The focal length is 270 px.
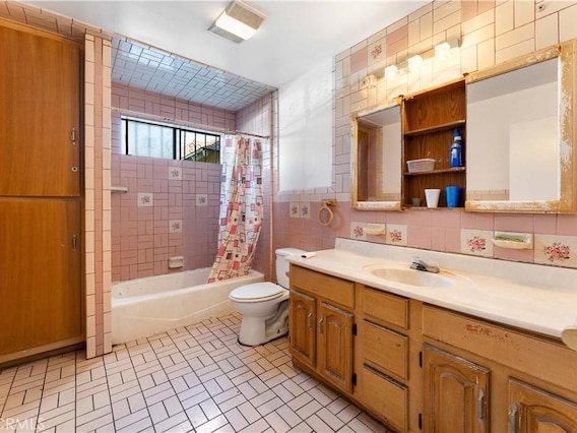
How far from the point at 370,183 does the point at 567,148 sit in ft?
3.54

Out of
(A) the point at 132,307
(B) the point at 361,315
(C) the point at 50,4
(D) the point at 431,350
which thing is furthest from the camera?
(A) the point at 132,307

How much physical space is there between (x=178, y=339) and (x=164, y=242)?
4.17 feet

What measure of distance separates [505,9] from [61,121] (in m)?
2.93

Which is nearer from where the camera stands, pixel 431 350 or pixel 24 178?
pixel 431 350

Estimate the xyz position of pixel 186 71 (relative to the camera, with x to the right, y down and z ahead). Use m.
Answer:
(-0.99, -1.41, 2.67)

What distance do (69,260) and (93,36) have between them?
1.71m

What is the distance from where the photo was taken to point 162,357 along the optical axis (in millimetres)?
2110

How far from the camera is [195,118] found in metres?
3.46

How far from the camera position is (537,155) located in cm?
130

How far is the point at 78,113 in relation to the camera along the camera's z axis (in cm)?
213

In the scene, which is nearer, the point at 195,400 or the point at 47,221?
the point at 195,400

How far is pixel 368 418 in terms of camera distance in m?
1.50

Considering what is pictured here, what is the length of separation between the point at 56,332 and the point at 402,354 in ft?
8.07

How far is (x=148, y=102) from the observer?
3.13m

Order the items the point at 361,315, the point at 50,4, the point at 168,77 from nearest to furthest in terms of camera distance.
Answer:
the point at 361,315 → the point at 50,4 → the point at 168,77

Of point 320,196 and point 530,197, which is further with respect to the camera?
point 320,196

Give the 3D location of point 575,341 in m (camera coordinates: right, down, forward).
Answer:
(0.64, 0.28, 0.59)

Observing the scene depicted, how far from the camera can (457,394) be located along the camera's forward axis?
42.1 inches

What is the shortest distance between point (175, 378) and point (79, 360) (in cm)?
83

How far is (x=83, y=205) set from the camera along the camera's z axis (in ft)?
7.03

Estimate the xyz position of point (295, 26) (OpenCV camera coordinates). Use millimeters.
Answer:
(51, -1363, 1960)

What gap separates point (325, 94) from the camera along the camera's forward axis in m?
2.42
